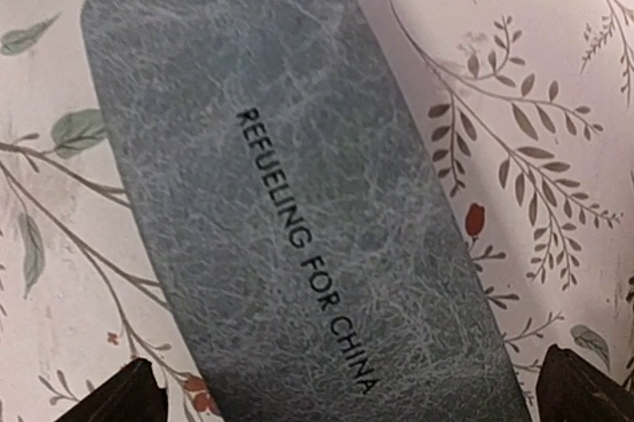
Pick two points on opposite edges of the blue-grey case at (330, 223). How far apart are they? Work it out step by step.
Real size ≈ 6.3 cm
Endpoints: (164, 292), (437, 179)
Size in the image = √((437 − 164)² + (292 − 179)²) = 295 px
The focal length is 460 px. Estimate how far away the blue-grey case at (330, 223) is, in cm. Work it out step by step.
Depth = focal length × real size ÷ size in the image = 460 × 6.3 ÷ 295 = 9.8 cm
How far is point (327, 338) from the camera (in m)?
0.09
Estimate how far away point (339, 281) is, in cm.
9.2
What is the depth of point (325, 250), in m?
0.09
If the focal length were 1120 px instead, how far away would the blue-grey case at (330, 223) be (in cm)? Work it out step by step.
Depth = focal length × real size ÷ size in the image = 1120 × 6.3 ÷ 295 = 23.9 cm
